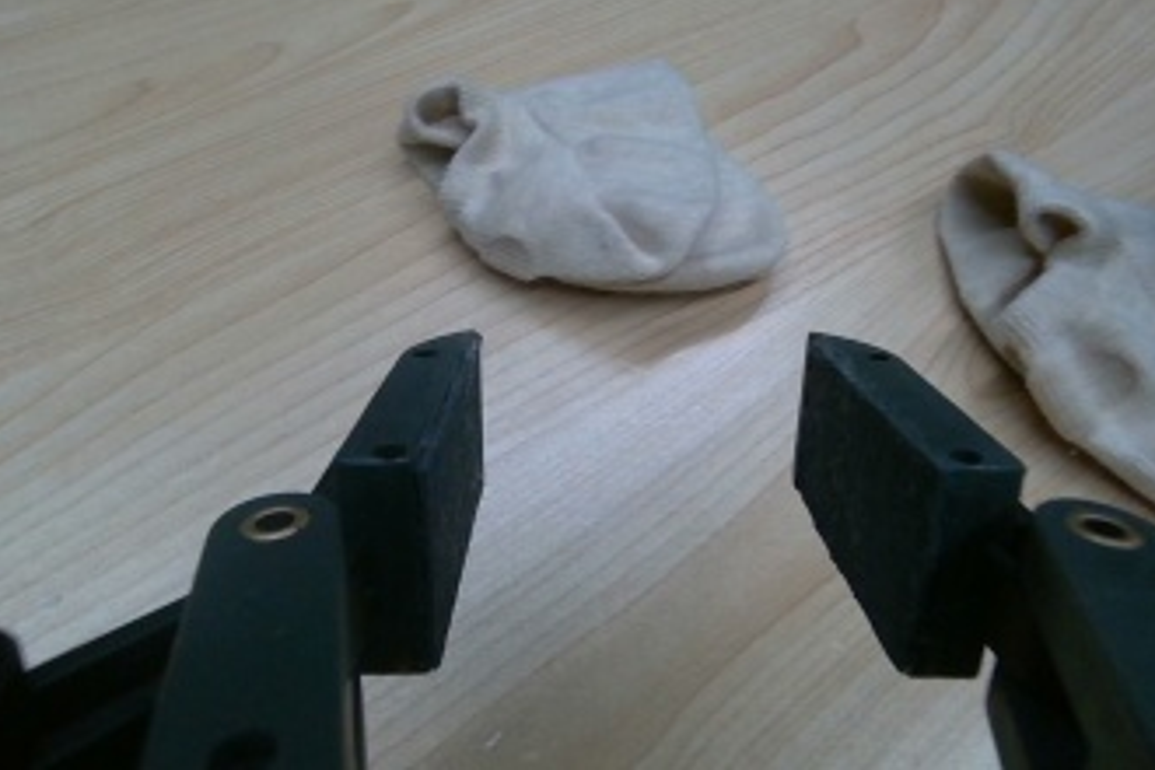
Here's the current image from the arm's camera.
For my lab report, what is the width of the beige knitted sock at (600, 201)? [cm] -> ~8.9 centimeters
